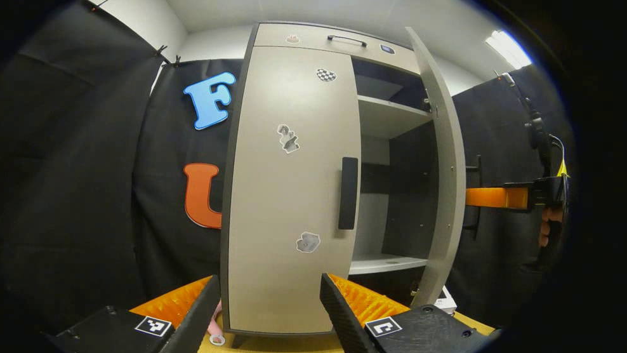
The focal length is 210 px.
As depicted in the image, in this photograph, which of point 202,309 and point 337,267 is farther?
point 337,267

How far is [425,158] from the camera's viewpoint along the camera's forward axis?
1.654 feet

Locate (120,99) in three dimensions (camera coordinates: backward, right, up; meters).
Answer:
(-0.410, -0.661, 0.343)

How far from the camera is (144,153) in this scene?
0.59 m

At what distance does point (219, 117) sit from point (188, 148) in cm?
20.1

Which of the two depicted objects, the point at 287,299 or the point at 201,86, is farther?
the point at 201,86

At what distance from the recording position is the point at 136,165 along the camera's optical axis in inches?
22.40

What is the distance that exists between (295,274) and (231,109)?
2.484 ft

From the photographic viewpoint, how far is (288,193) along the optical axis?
1.172 ft

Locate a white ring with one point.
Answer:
(216,334)

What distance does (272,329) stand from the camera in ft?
1.06

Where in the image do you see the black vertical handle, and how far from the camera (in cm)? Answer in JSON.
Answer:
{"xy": [348, 192], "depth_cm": 34.7}

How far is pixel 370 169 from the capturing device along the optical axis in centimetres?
69.8

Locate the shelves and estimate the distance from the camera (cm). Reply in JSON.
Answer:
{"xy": [389, 117], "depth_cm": 50.8}

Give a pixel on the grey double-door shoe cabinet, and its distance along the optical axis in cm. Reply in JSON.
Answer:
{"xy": [287, 169], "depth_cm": 36.1}

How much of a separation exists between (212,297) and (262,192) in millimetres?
253

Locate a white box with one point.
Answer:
[445,302]

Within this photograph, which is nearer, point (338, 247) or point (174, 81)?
point (338, 247)

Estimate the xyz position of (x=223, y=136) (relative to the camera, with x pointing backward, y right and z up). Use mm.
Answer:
(-744, -358, 190)

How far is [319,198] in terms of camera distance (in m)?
0.37

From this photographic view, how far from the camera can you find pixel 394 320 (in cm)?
6.6

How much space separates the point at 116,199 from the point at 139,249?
284mm
